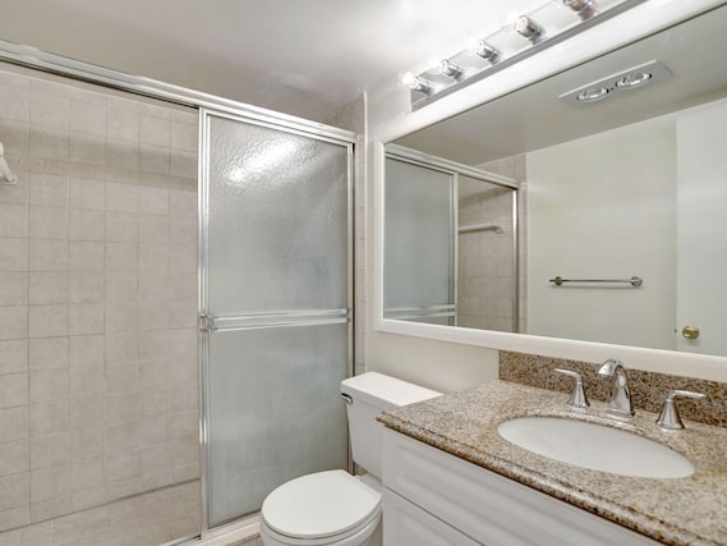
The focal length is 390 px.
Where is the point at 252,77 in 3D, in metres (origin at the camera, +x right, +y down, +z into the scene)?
(-0.57, -1.00, 1.99)

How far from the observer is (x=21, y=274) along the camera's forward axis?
196 centimetres

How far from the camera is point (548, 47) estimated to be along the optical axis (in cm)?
128

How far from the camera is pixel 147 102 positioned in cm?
227

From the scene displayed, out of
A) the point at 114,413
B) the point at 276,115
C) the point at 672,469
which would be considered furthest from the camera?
the point at 114,413

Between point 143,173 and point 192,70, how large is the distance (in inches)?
27.4

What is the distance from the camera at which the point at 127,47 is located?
1.73 meters

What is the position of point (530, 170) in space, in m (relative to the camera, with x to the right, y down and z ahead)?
(0.60, -0.37, 1.38)

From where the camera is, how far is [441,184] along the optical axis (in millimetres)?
1759

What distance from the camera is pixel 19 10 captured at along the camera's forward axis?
1.49m

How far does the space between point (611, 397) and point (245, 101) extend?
227cm

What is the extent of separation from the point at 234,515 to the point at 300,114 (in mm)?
2198

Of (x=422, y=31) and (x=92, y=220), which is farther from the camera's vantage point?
(x=92, y=220)

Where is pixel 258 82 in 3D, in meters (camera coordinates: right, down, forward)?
(-0.55, -1.00, 2.04)

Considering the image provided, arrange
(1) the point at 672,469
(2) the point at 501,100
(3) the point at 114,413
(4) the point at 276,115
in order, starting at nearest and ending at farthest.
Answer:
(1) the point at 672,469, (2) the point at 501,100, (4) the point at 276,115, (3) the point at 114,413

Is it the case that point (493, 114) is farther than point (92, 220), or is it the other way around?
point (92, 220)

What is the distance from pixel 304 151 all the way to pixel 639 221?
57.6 inches

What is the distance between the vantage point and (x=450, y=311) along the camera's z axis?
5.52 feet

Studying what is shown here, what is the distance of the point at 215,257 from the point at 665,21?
170cm

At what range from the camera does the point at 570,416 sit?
1053 mm

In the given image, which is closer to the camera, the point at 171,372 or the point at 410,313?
the point at 410,313

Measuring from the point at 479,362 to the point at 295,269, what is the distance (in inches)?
38.0

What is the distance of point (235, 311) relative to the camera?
1.73 metres
